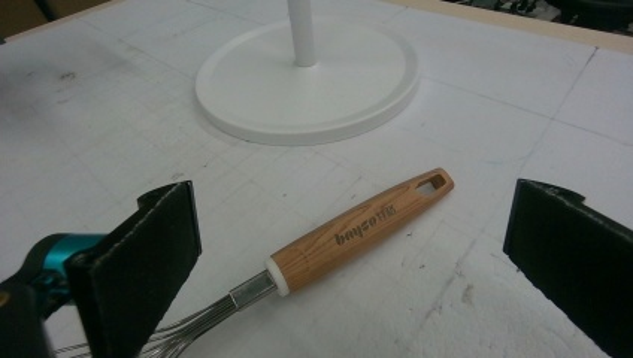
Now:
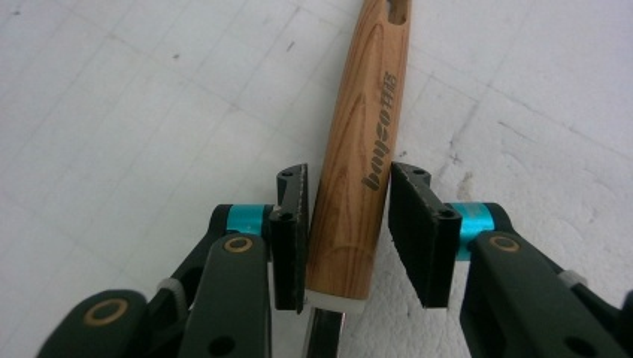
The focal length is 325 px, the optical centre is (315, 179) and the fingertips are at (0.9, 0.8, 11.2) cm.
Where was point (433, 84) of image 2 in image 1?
[443, 226]
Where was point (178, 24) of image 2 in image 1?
[289, 179]
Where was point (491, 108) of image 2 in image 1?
[485, 244]
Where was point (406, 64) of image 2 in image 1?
[424, 211]
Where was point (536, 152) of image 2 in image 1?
[521, 278]
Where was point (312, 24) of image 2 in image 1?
[368, 186]
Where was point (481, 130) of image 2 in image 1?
[478, 258]
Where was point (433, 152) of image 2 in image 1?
[444, 268]
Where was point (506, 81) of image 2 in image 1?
[495, 229]
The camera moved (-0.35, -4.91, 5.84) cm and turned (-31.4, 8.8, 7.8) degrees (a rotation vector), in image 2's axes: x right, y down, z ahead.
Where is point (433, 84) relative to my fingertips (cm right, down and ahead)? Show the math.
Match in image 1: (443, 226)
Lens distortion: small
Corrected for the turn = (443, 226) rotated by (31.4, -8.8, -7.8) degrees = (388, 26)
Parallax in y = 26 - 84 = -58 px
Pixels from centre = 26 - 179 = -153 px
Depth = (focal length × move down - pixels from centre × move ahead) / parallax = (325 × (-4.91) - (-153) × 5.84) / (-58) = (-1595.75 - (-893.52)) / (-58) = -702.23 / (-58) = 12.1 cm
Right of the camera = (x - centre x) × depth / focal length = (433 - 315) × 12.1 / 325 = 4.4 cm
Down from the camera = (y - centre y) × depth / focal length = (84 - 179) × 12.1 / 325 = -3.5 cm
Offset = (right, down, depth) - fingertips = (4.4, -3.5, 12.1) - (0.9, 0.8, 11.2) = (3.5, -4.3, 0.9) cm
Between the fingers? no
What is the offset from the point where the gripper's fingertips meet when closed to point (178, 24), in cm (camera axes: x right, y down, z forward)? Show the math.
Match in image 1: (289, 179)
Lens distortion: small
Corrected for the turn = (289, 179) rotated by (31.4, -8.8, -7.8) degrees = (214, -13)
Parallax in y = -13 - 24 = -37 px
Pixels from centre = -13 - 179 = -192 px
Depth = (focal length × move down - pixels from centre × move ahead) / parallax = (325 × (-4.91) - (-192) × 5.84) / (-37) = (-1595.75 - (-1121.28)) / (-37) = -474.47 / (-37) = 12.8 cm
Right of the camera = (x - centre x) × depth / focal length = (178 - 315) × 12.8 / 325 = -5.4 cm
Down from the camera = (y - centre y) × depth / focal length = (24 - 179) × 12.8 / 325 = -6.1 cm
Offset = (right, down, depth) - fingertips = (-5.4, -6.1, 12.8) - (0.9, 0.8, 11.2) = (-6.3, -6.9, 1.6) cm
Between the fingers? no
